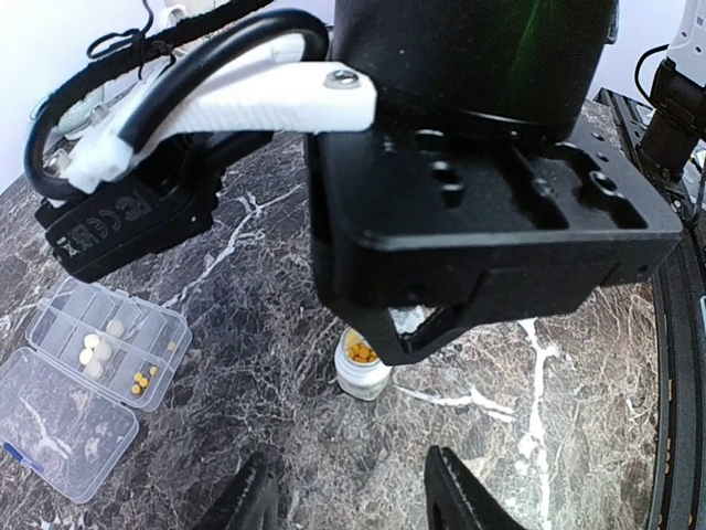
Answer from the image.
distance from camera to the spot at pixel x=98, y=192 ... 6.7 centimetres
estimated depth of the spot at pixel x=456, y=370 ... 21.1 centimetres
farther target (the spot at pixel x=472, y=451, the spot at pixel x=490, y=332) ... the spot at pixel x=490, y=332
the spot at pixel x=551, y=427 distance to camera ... 18.4 centimetres
